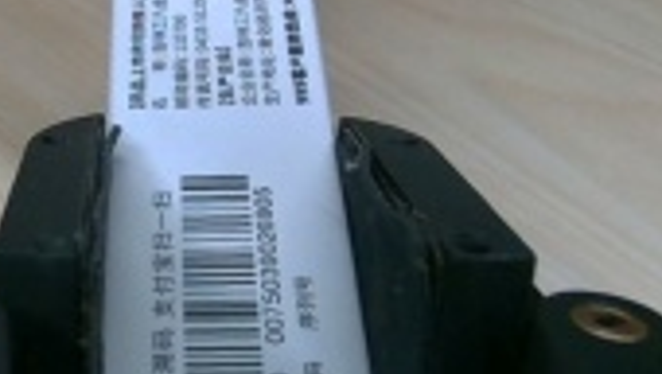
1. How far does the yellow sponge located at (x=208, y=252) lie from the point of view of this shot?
can't see any yellow sponge
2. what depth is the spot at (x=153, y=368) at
7.8 cm
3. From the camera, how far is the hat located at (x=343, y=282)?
no hat in this image
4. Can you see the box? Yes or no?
yes
